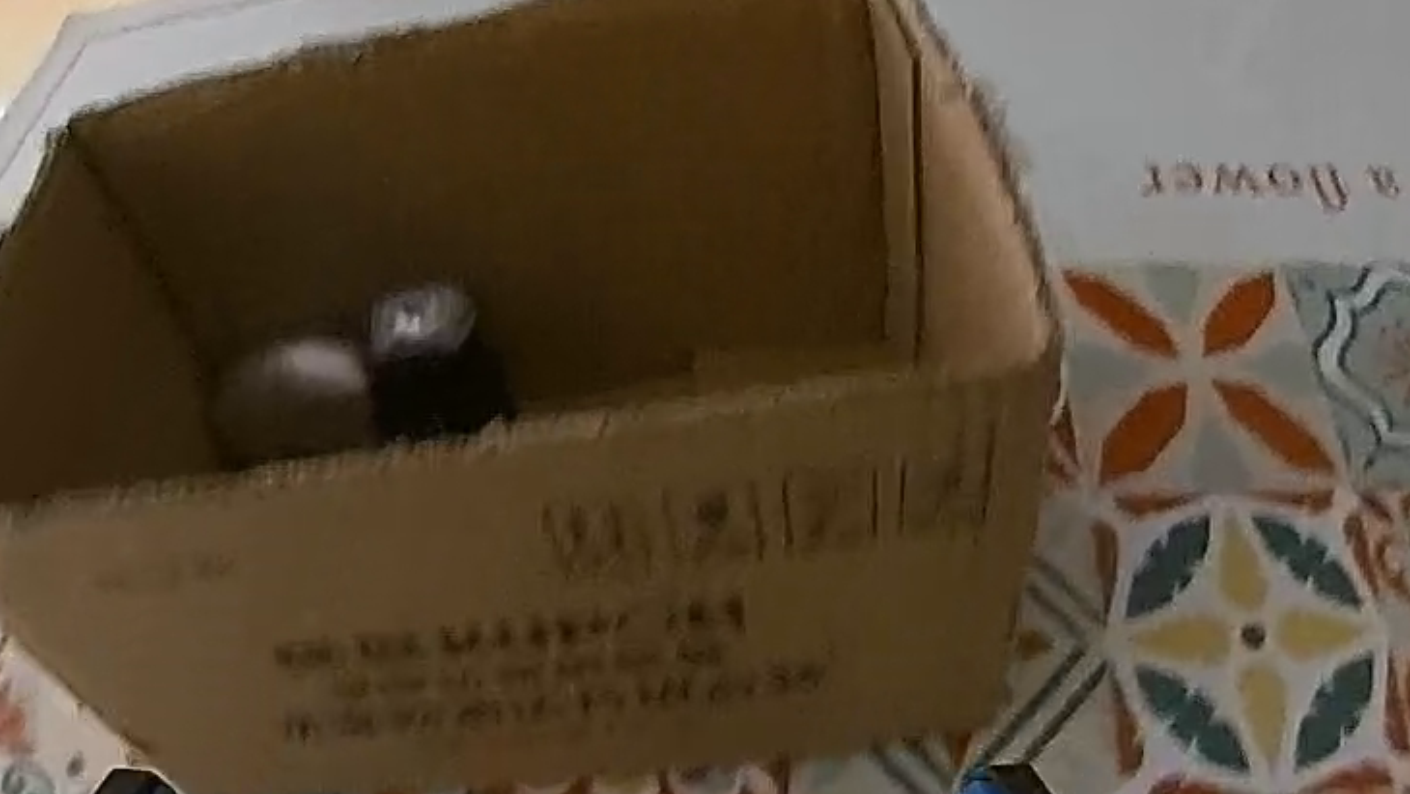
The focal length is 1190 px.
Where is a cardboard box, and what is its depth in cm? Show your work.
Location: (727, 209)
Opposite edges: (442, 27), (519, 779)
Span in the image = √((519 - 442)² + (779 - 27)²) = 756 px
Actual span ≈ 19.7 cm
Distance from the camera = focal length × actual span / span in the image = 1190 × 19.7 / 756 = 31.0 cm
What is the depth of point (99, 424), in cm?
31.2
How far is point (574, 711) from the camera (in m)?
0.279
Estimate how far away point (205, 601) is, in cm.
23.7
